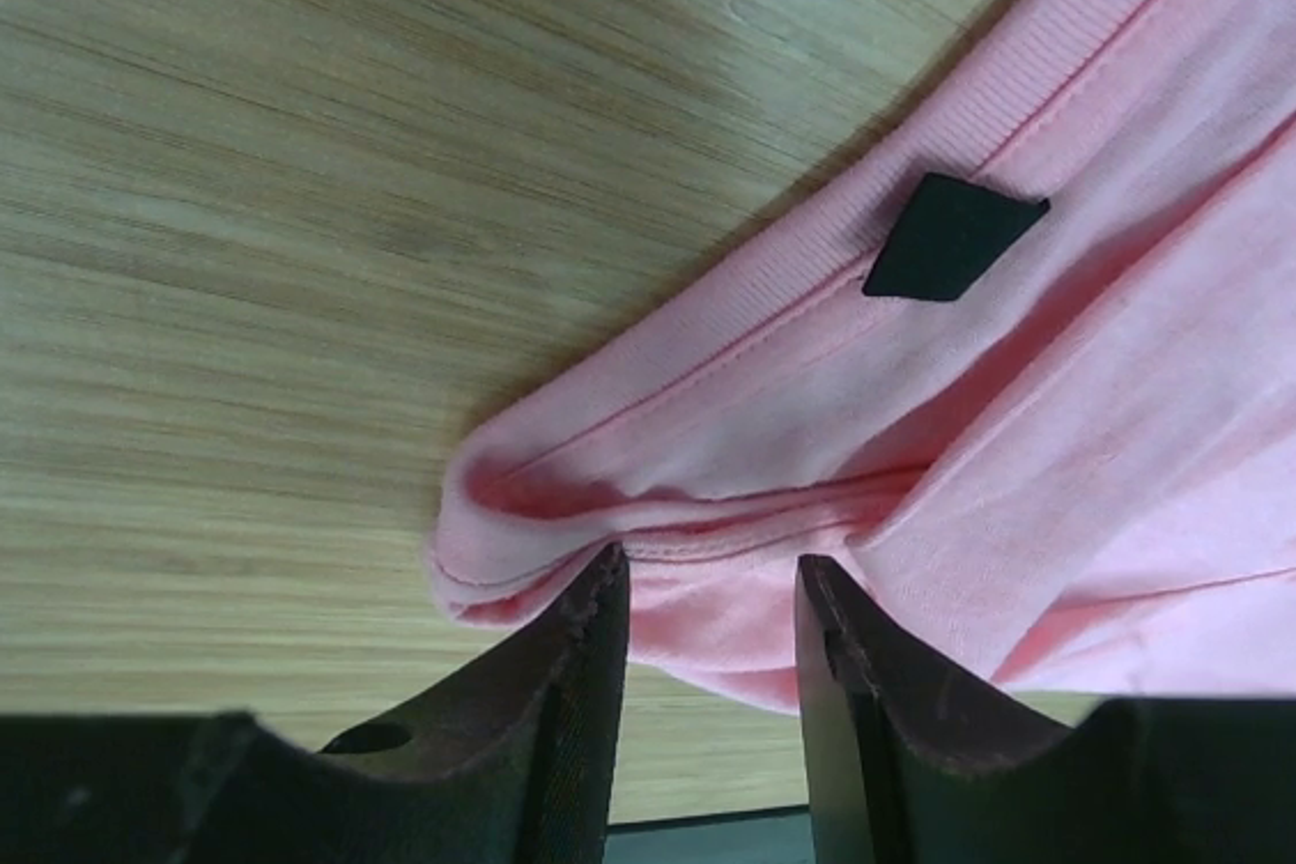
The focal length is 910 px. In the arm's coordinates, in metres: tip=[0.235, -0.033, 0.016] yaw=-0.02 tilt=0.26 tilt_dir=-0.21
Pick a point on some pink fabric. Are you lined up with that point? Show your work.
Pink fabric: pixel (1166, 465)
Spot straight below the gripper: (716, 557)
Gap right in the picture ≈ 0.077 m
Gap up in the picture ≈ 0.009 m
Picture right, in the arm's axes = (cos(yaw), sin(yaw)) = (cos(-0.02), sin(-0.02)) = (1.000, -0.020)
Picture up, in the arm's axes = (-sin(yaw), cos(yaw)) = (0.020, 1.000)
Move = gap right × picture right + gap up × picture up = 0.077 × (1.000, -0.020) + 0.009 × (0.020, 1.000) = (0.077, 0.007) m
Target = tip + move = (0.235, -0.033) + (0.077, 0.007) = (0.312, -0.026) m
Distance to move = √(0.077² + 0.007²) = 0.077 m
Lined up (within 0.02 m)? 0.077 ≥ 0.02, so no
